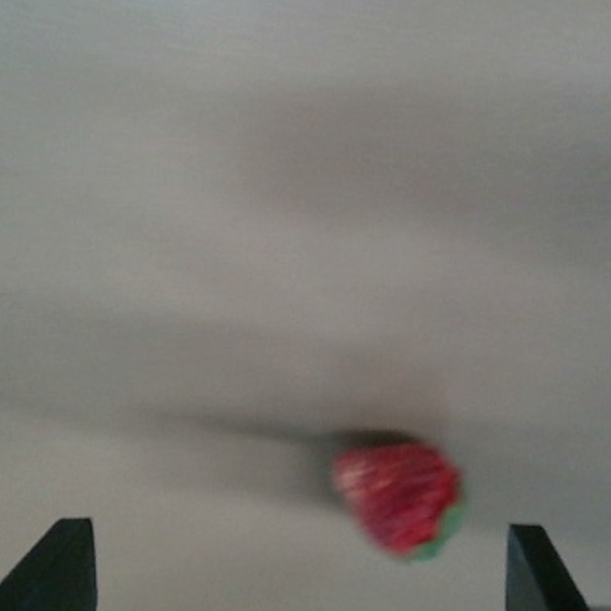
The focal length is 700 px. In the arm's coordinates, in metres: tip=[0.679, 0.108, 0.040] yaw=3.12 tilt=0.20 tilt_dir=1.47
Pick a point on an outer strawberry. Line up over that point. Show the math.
Outer strawberry: pixel (398, 487)
Where the gripper would land: (317, 441)
Offset right in the picture ≈ 0.023 m
Offset up in the picture ≈ -0.004 m
Picture right, in the arm's axes = (cos(yaw), sin(yaw)) = (cos(3.12), sin(3.12)) = (-1.000, 0.022)
Picture up, in the arm's axes = (-sin(yaw), cos(yaw)) = (-0.022, -1.000)
Move = offset right × picture right + offset up × picture up = 0.023 × (-1.000, 0.022) + (-0.004) × (-0.022, -1.000) = (-0.023, 0.005) m
Goal = tip + move = (0.679, 0.108) + (-0.023, 0.005) = (0.656, 0.113) m
Distance to move = √((-0.023)² + 0.005²) = 0.024 m
Lined up already (within 0.02 m)? 0.024 ≥ 0.02, so no
